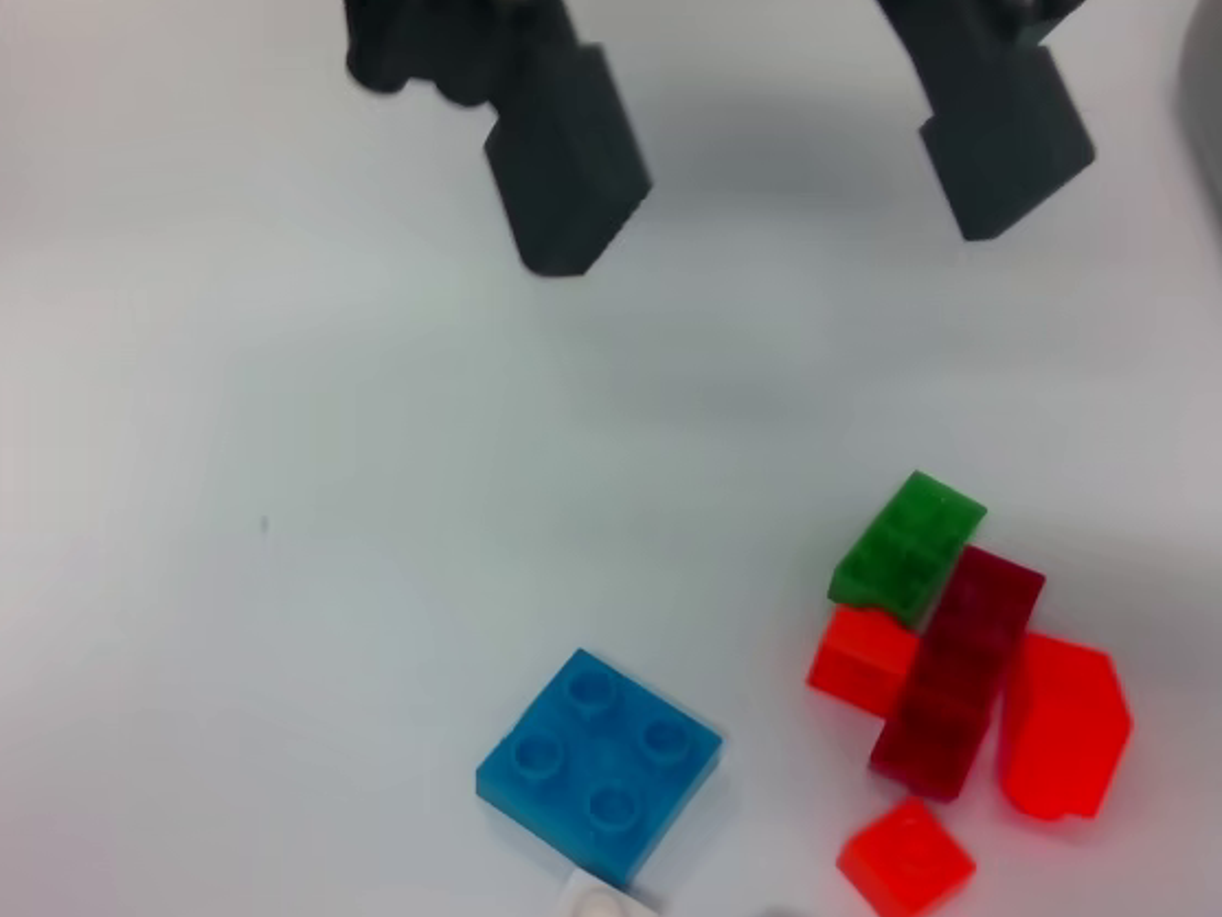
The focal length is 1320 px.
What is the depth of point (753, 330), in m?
0.306
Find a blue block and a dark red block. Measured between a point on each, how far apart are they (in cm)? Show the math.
Blue block: at (597, 762), depth ≈ 23.0 cm
Dark red block: at (955, 670), depth ≈ 23.9 cm
Gap across the image ≈ 6.6 cm
Depth gap = 23.9 − 23.0 = 0.9 cm
Straight-line distance = √(gap across the image² + depth gap²) = √(6.6² + 0.9²) = 6.7 cm
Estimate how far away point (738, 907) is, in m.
0.225
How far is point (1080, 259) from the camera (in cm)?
32.0
